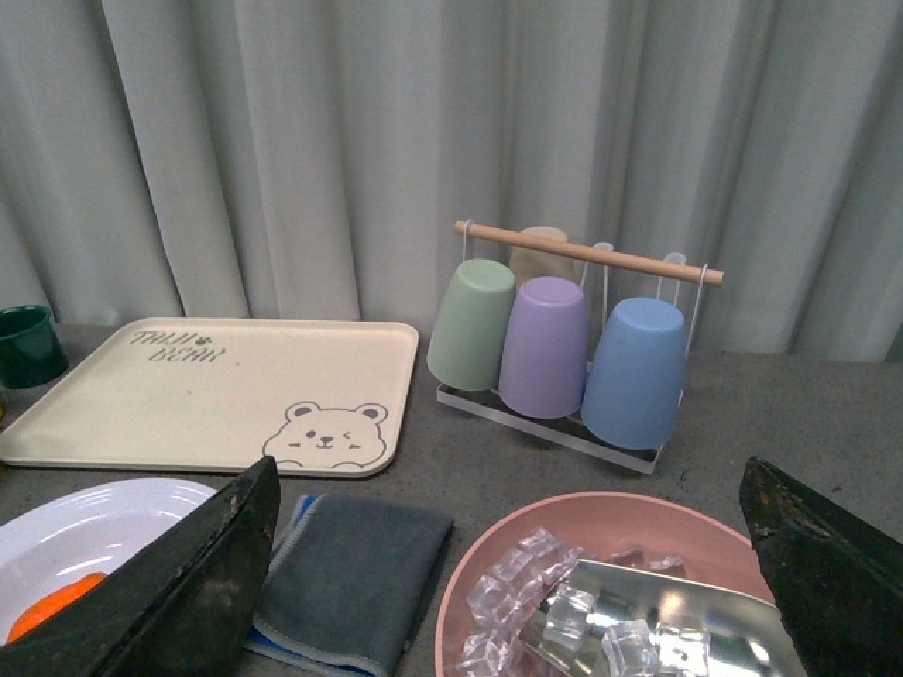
State the lateral offset of the cup rack at 586,251 with respect to the gripper tips. In meters, please. Roughly is fine. Tell me briefly.
=> About 0.11m to the right, I think.
From the tips of the fingers, how far forward along the approach axis is the cup rack at 586,251? In meters, please. Roughly is fine. Tell me briefly.
=> 0.41m from the fingertips.
